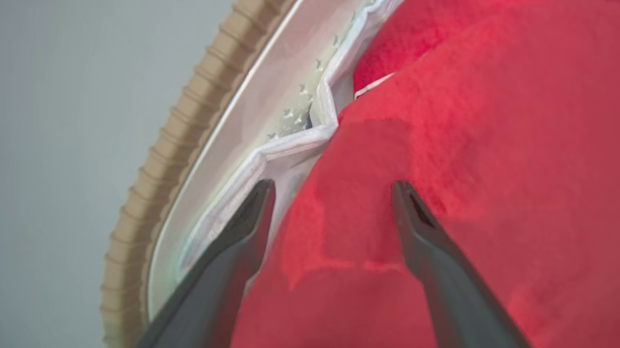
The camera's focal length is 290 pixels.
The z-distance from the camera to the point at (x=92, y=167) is 27cm.
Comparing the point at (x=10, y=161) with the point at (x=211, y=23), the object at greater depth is the point at (x=10, y=161).
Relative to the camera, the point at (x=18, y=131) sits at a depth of 28cm.
